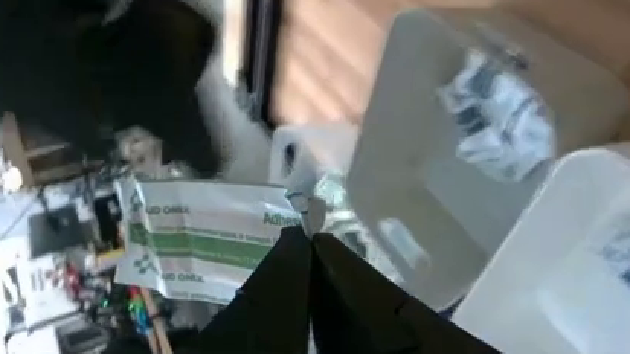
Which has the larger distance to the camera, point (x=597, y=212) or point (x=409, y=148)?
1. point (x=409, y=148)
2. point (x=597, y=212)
1

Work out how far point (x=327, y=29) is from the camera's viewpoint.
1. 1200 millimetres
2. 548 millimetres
2

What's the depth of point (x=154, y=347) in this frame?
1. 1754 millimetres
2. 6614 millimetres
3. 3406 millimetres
3

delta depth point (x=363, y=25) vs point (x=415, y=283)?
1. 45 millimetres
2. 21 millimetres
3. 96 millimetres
3

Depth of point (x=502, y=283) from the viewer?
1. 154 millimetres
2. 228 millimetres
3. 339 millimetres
3

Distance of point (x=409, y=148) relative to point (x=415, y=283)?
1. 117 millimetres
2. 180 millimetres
1

